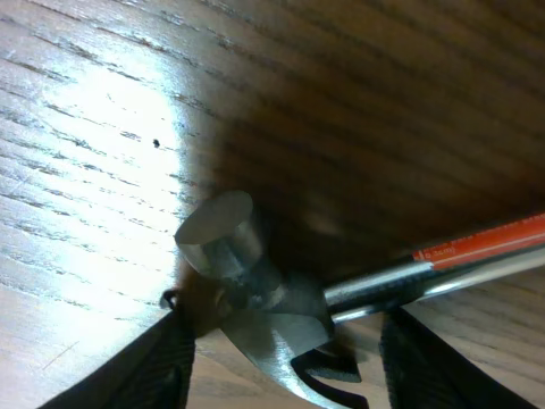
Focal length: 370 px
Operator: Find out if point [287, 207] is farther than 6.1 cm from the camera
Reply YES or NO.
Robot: YES
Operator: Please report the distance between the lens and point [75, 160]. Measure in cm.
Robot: 7.6 cm
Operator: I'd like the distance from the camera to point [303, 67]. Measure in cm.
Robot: 6.4 cm
